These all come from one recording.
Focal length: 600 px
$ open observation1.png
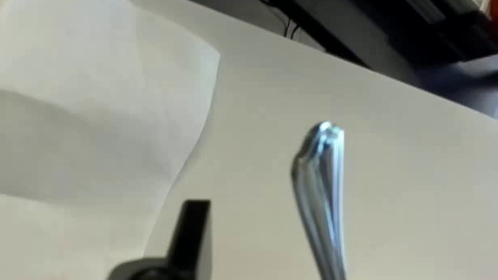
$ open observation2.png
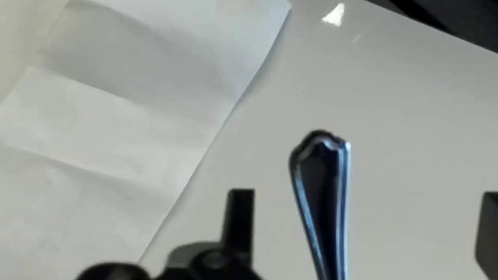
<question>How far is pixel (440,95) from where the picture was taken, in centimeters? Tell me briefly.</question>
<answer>Roughly 29.3 cm from the viewpoint.</answer>
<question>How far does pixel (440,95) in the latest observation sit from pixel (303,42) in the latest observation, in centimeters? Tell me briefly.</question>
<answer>Looks like 7.4 cm.</answer>
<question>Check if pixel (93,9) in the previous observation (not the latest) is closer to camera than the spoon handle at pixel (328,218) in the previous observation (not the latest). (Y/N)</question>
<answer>N</answer>
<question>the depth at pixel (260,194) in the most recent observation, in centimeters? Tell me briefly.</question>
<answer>Close to 26.2 cm.</answer>
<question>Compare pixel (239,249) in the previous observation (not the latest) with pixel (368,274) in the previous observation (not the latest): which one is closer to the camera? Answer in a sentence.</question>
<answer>That's pixel (239,249) in the previous observation (not the latest).</answer>
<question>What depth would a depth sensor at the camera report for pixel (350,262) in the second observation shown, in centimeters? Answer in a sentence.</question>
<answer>I'd say 26.6 cm.</answer>
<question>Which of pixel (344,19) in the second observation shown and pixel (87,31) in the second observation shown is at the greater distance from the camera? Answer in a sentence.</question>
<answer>That's pixel (344,19) in the second observation shown.</answer>
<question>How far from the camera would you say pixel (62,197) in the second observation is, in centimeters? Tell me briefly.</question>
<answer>Looks like 24.0 cm.</answer>
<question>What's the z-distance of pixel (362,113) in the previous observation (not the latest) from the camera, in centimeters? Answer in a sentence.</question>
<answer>The depth is 28.2 cm.</answer>
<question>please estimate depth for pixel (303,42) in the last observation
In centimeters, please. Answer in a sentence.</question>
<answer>It's 28.1 cm away.</answer>
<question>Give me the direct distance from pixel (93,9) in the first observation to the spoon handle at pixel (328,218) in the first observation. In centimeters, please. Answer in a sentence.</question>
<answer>I'd say 11.4 cm.</answer>
